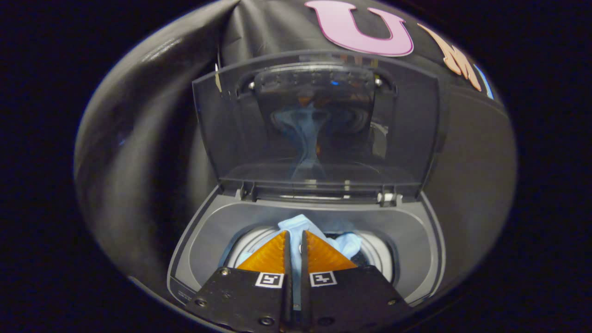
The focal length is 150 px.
the upright lid at (319, 124) distance from viewpoint	17.0 centimetres
dist pixel (223, 129) to the upright lid at (319, 124)	13.3 centimetres
est. distance pixel (189, 157) to pixel (246, 81)	24.8 centimetres
camera range to pixel (413, 135)	15.4 centimetres
pixel (259, 187) or pixel (246, 81) nearer camera	pixel (246, 81)
